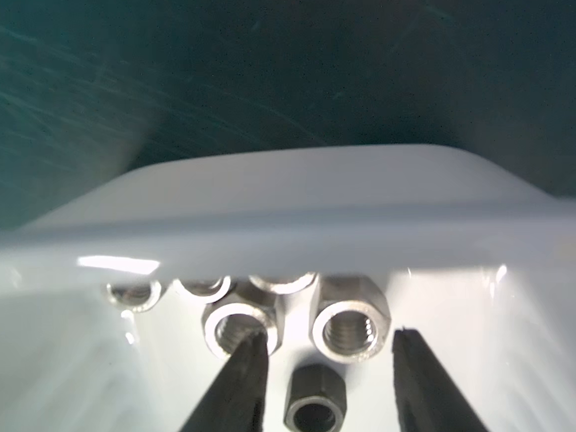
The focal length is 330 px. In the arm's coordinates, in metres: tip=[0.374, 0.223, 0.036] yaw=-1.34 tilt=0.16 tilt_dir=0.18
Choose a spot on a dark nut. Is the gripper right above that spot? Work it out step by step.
Dark nut: pixel (315, 405)
Spot straight below the gripper: (322, 344)
Error right in the picture: about -0.001 m
Error up in the picture: about -0.027 m
Picture right, in the arm's axes = (cos(yaw), sin(yaw)) = (cos(-1.34), sin(-1.34)) = (0.229, -0.973)
Picture up, in the arm's axes = (-sin(yaw), cos(yaw)) = (0.973, 0.229)
Move = error right * picture right + error up * picture up = -0.001 * (0.229, -0.973) + (-0.027) * (0.973, 0.229) = (-0.026, -0.005) m
Goal = tip + move = (0.374, 0.223) + (-0.026, -0.005) = (0.348, 0.218) m
Length of the move = sqrt((-0.026)^2 + (-0.005)^2) = 0.026 m
Lined up (within 0.02 m)? 0.026 >= 0.02, so no
